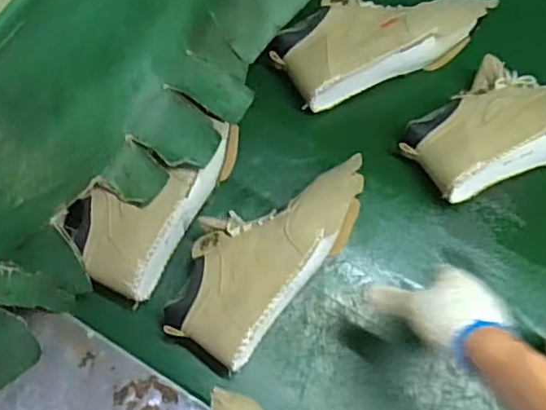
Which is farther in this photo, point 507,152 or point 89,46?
point 507,152

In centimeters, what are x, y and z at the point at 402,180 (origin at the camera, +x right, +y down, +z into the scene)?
(17.6, -3.3, 82.3)

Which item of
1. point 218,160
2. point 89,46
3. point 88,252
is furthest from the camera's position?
point 218,160

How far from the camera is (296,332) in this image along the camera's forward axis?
2.512 ft

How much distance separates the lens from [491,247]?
2.601 ft

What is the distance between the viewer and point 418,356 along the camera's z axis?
0.762 meters

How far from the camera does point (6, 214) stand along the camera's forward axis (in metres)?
0.631

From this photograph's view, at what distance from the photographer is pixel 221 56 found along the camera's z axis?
0.802 meters

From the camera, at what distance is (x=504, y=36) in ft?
2.884

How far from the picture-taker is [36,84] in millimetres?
609

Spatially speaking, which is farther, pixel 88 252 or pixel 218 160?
pixel 218 160

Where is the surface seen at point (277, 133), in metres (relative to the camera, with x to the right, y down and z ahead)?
(0.006, -0.100, 0.842)

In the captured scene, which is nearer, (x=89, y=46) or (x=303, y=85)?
(x=89, y=46)

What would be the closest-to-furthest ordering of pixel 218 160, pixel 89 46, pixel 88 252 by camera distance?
1. pixel 89 46
2. pixel 88 252
3. pixel 218 160

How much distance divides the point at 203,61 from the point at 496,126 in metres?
0.376

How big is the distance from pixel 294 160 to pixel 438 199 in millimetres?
200

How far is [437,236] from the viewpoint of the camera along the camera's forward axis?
801 mm

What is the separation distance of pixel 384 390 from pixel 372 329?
0.074 metres

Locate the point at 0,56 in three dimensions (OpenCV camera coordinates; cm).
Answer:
(-25.5, -13.9, 55.4)

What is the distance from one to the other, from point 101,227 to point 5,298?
0.134m

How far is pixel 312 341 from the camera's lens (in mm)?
765

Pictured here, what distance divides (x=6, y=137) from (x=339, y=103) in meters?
0.452

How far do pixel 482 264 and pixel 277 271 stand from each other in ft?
0.915
